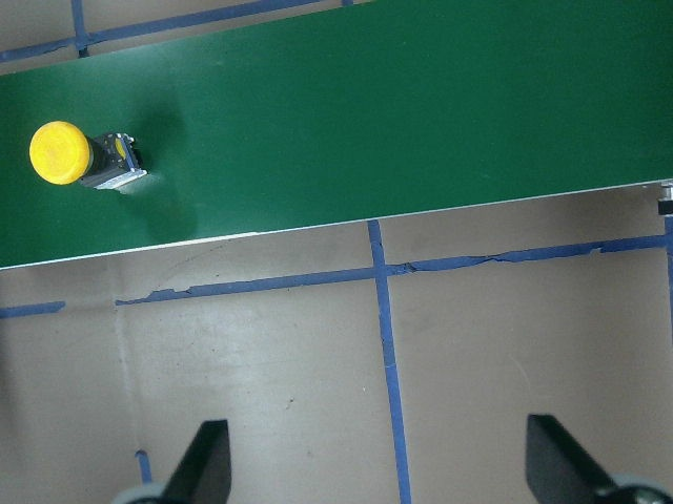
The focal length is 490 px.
The yellow button at pixel (x=61, y=152) is approximately 3.6 cm in width.
The camera depth at the yellow button at pixel (x=61, y=152) is 30.0 cm.
